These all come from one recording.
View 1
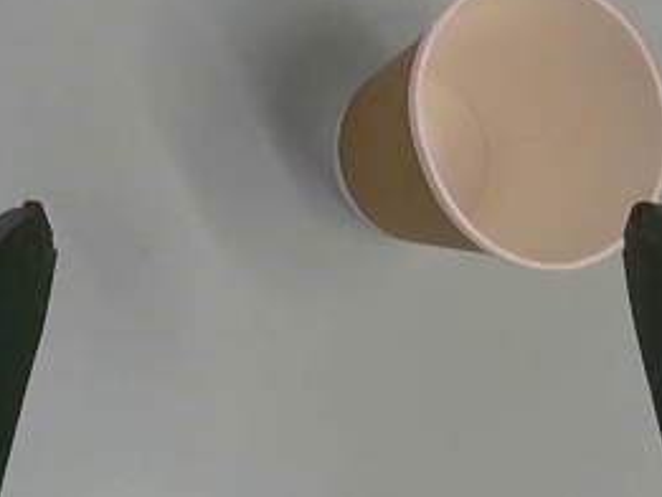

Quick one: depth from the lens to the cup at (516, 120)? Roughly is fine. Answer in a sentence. Seen from the camera, the cup at (516, 120) lies at a depth of 36 centimetres.
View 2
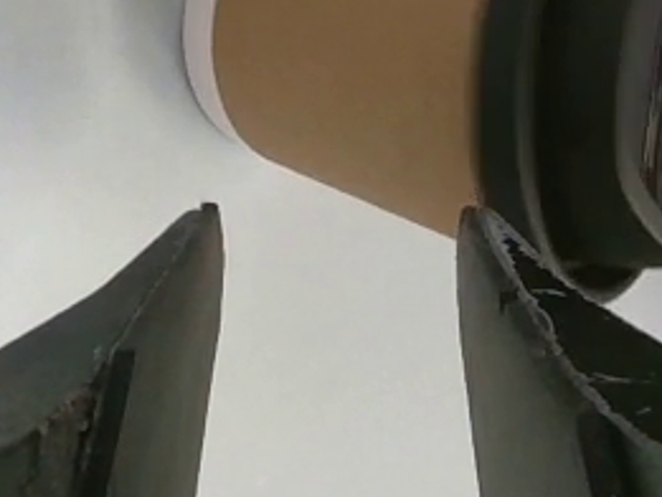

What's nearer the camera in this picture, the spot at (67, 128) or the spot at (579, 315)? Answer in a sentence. Of the spot at (67, 128) and the spot at (579, 315), the camera is closer to the spot at (579, 315).
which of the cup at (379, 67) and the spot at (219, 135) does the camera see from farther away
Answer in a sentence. From the camera's viewpoint, the farther of the cup at (379, 67) and the spot at (219, 135) is the spot at (219, 135).
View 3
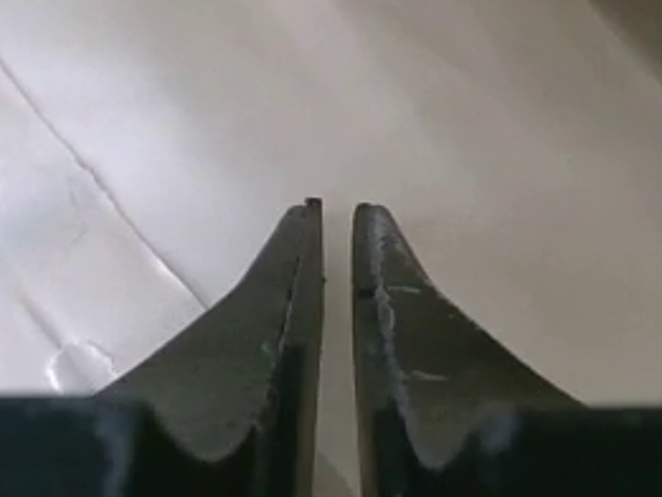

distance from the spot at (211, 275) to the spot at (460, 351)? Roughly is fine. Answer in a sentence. The distance separating the spot at (211, 275) and the spot at (460, 351) is roughly 7 centimetres.
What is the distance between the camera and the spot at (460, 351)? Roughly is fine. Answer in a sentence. The depth of the spot at (460, 351) is 9 centimetres.
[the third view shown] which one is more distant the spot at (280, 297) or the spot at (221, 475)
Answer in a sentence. From the camera's viewpoint, the farther of the spot at (280, 297) and the spot at (221, 475) is the spot at (280, 297).
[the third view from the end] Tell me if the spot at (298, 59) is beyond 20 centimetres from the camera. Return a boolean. True
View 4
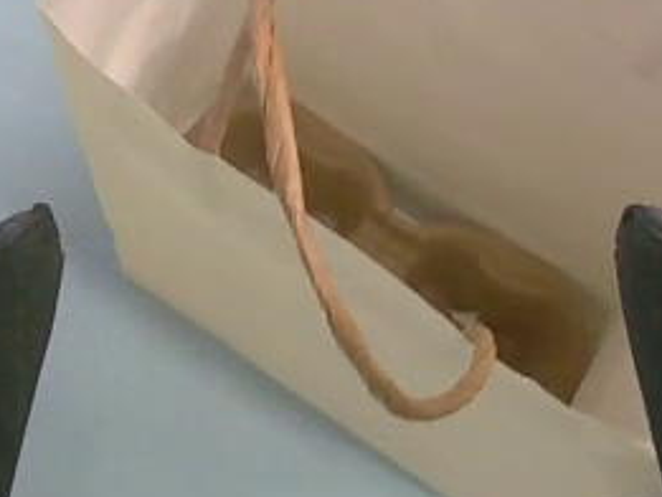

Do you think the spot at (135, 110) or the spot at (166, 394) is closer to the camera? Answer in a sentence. Of the spot at (135, 110) and the spot at (166, 394), the one in front from the camera's view is the spot at (135, 110).
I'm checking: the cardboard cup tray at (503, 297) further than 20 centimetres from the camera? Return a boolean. True
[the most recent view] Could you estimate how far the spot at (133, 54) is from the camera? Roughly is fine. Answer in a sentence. The camera's distance to the spot at (133, 54) comes out to 33 centimetres.
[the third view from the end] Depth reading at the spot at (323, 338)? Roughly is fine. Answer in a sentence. The spot at (323, 338) lies at roughly 28 centimetres from the camera.
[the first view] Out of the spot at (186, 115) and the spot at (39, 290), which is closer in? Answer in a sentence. When the spot at (186, 115) and the spot at (39, 290) are compared by distance to the camera, the closer is the spot at (39, 290).
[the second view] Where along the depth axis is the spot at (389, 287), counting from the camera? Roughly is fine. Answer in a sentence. The spot at (389, 287) sits 30 centimetres from the camera.
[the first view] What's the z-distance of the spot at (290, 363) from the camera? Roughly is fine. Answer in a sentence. From the lens, the spot at (290, 363) is about 35 centimetres away.
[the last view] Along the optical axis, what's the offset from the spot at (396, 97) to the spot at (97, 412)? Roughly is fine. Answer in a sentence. The spot at (97, 412) sits deeper in the scene than the spot at (396, 97), by 7 centimetres.
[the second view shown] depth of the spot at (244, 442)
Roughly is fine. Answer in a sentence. The spot at (244, 442) is at a depth of 27 centimetres.
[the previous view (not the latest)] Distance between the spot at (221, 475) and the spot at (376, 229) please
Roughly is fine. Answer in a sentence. Measured in 3D, the distance from the spot at (221, 475) to the spot at (376, 229) is 9 centimetres.
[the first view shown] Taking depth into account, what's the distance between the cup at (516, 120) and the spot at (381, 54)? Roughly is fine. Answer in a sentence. The Euclidean distance from the cup at (516, 120) to the spot at (381, 54) measures 6 centimetres.
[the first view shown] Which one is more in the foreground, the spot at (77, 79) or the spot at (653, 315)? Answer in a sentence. Of the spot at (77, 79) and the spot at (653, 315), the one in front from the camera's view is the spot at (653, 315).
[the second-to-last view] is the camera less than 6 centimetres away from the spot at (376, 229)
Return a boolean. False
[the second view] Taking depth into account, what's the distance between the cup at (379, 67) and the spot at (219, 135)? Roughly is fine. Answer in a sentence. The vector from the cup at (379, 67) to the spot at (219, 135) has a length of 7 centimetres.
